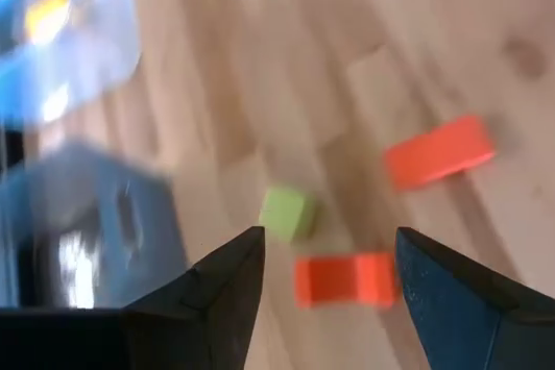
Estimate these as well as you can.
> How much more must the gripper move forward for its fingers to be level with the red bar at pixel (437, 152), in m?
0.110 m.
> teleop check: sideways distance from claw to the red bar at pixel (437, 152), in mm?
73 mm to the right.
